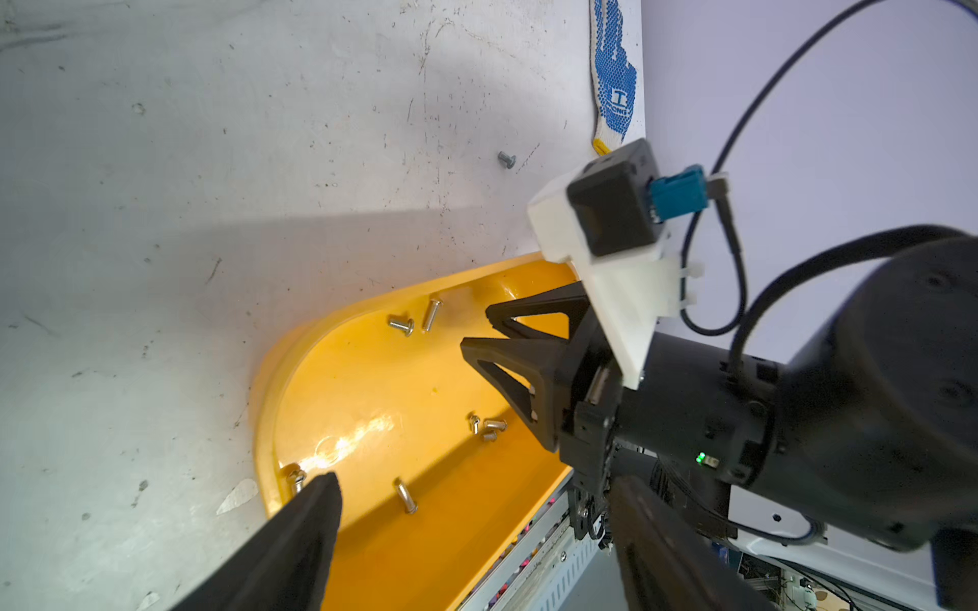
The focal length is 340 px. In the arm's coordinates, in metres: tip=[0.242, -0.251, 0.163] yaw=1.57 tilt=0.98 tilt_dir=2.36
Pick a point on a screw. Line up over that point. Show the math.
Screw: at (395, 323)
Where the gripper would land: (298, 430)
Error right in the picture ≈ 0.052 m
Error up in the picture ≈ 0.058 m
Picture right, in the arm's axes = (cos(yaw), sin(yaw)) = (cos(1.57), sin(1.57)) = (0.001, 1.000)
Picture up, in the arm's axes = (-sin(yaw), cos(yaw)) = (-1.000, 0.001)
Move = error right · picture right + error up · picture up = 0.052 · (0.001, 1.000) + 0.058 · (-1.000, 0.001) = (-0.058, 0.052) m
Target = tip + move = (0.242, -0.251) + (-0.058, 0.052) = (0.184, -0.199) m
Length of the move = √((-0.058)² + 0.052²) = 0.078 m
Lined up before the move (within 0.02 m)? 0.078 ≥ 0.02, so no
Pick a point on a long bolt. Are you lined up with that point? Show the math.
Long bolt: at (399, 484)
Where the gripper would land: (298, 430)
Error right in the picture ≈ 0.068 m
Error up in the picture ≈ -0.042 m
Picture right, in the arm's axes = (cos(yaw), sin(yaw)) = (cos(1.57), sin(1.57)) = (0.001, 1.000)
Picture up, in the arm's axes = (-sin(yaw), cos(yaw)) = (-1.000, 0.001)
Move = error right · picture right + error up · picture up = 0.068 · (0.001, 1.000) + (-0.042) · (-1.000, 0.001) = (0.042, 0.068) m
Target = tip + move = (0.242, -0.251) + (0.042, 0.068) = (0.284, -0.183) m
Length of the move = √(0.042² + 0.068²) = 0.080 m
Lined up (within 0.02 m)? 0.080 ≥ 0.02, so no
